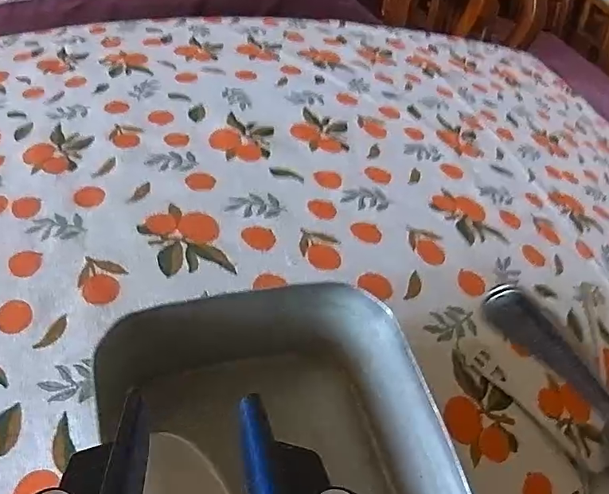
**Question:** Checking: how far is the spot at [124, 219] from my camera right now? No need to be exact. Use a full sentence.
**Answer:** From where the picture was taken, the spot at [124, 219] is about 28cm away.

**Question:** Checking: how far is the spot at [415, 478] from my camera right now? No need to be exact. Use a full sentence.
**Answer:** From where the picture was taken, the spot at [415, 478] is about 19cm away.

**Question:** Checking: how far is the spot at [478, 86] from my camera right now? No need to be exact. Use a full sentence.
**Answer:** From where the picture was taken, the spot at [478, 86] is about 55cm away.

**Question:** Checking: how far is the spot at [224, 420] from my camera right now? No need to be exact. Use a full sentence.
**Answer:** From where the picture was taken, the spot at [224, 420] is about 21cm away.

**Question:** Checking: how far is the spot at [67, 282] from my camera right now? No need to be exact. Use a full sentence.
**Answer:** From where the picture was taken, the spot at [67, 282] is about 24cm away.

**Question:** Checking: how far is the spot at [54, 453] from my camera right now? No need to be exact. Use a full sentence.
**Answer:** From where the picture was taken, the spot at [54, 453] is about 18cm away.

